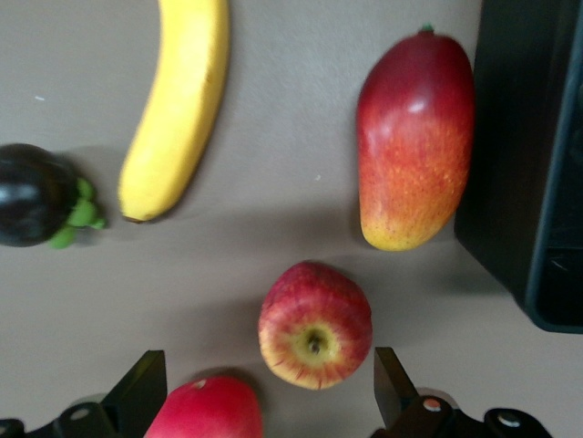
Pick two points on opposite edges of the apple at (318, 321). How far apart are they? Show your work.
Real size ≈ 7.2 cm
Edge pixels: (284, 379), (345, 276)
Apparent size = √((345 - 284)² + (379 - 276)²) = 120 px
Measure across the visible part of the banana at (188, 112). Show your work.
Real size ≈ 3.9 cm
Edge pixels: (147, 103), (214, 118)
Apparent size = √((214 - 147)² + (118 - 103)²) = 69 px
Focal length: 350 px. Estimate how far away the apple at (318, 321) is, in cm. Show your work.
Depth = focal length × real size / apparent size = 350 × 7.2 / 120 = 21.0 cm
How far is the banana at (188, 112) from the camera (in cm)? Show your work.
Depth = focal length × real size / apparent size = 350 × 3.9 / 69 = 19.8 cm
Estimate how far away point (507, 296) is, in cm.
24.9
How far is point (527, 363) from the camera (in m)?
0.258
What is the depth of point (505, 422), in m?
0.094
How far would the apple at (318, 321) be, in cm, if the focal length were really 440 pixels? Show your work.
Depth = focal length × real size / apparent size = 440 × 7.2 / 120 = 26.4 cm
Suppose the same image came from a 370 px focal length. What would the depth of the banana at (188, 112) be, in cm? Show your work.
Depth = focal length × real size / apparent size = 370 × 3.9 / 69 = 20.9 cm
